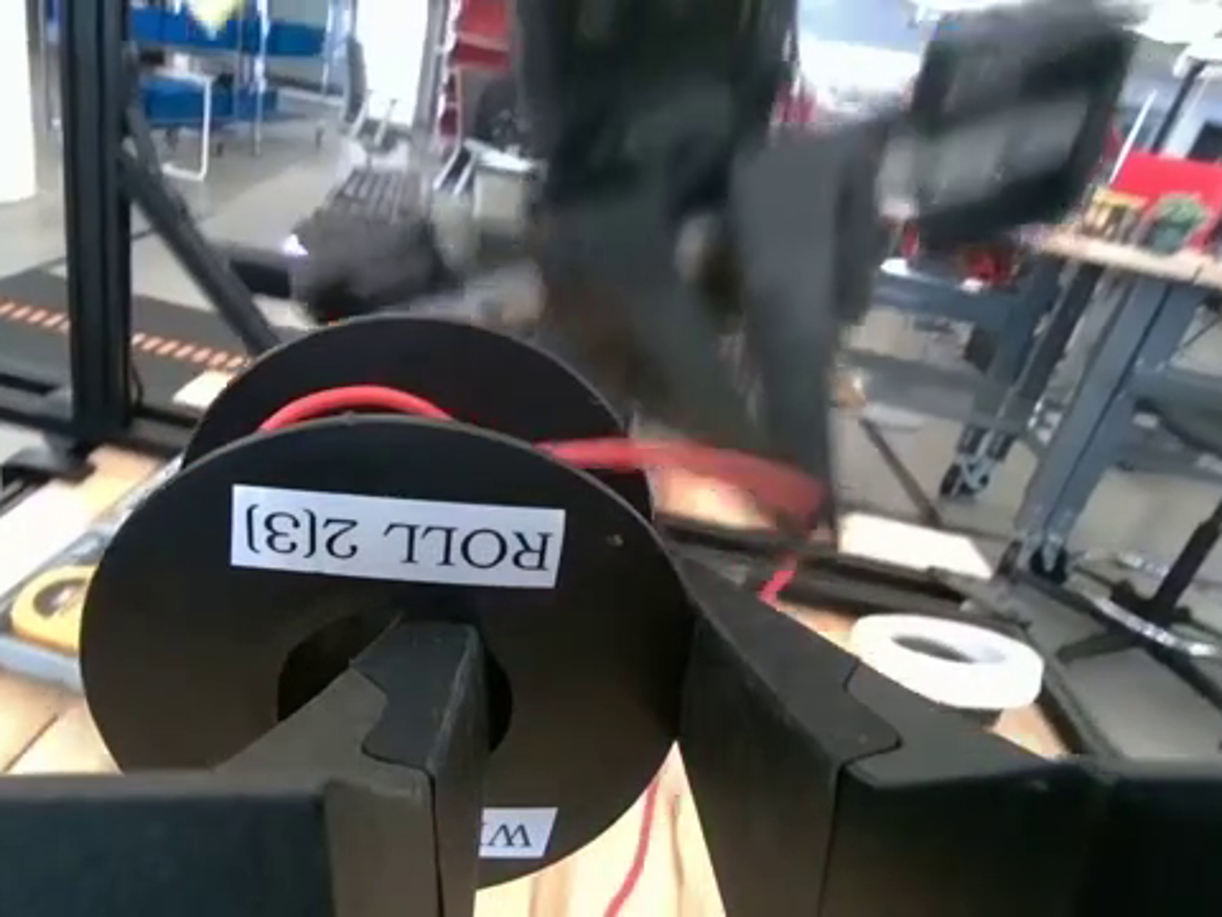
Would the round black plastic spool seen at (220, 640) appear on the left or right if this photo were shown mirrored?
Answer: right
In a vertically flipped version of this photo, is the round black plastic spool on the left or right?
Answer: left
